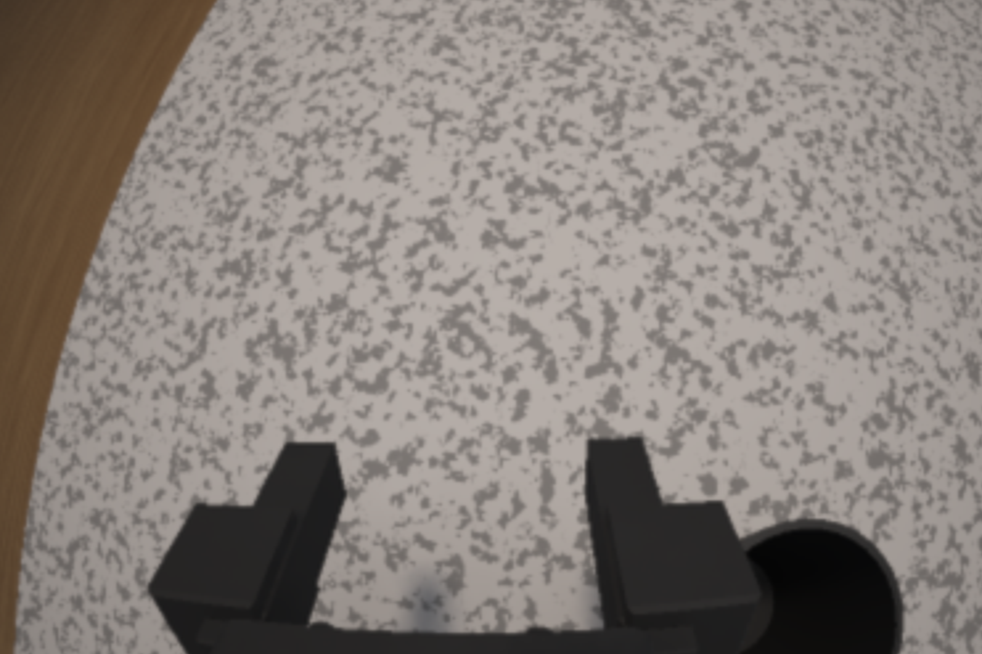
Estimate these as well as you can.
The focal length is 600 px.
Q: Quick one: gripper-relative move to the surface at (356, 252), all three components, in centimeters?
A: Left by 6.9 cm, up by 0.4 cm, forward by 17.5 cm.
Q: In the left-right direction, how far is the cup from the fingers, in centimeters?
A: Right by 12.9 cm.
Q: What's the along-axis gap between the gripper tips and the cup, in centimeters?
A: 0.8 cm.
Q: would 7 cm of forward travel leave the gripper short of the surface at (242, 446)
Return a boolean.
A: True
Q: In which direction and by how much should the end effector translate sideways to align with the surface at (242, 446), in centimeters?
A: Left by 12.3 cm.
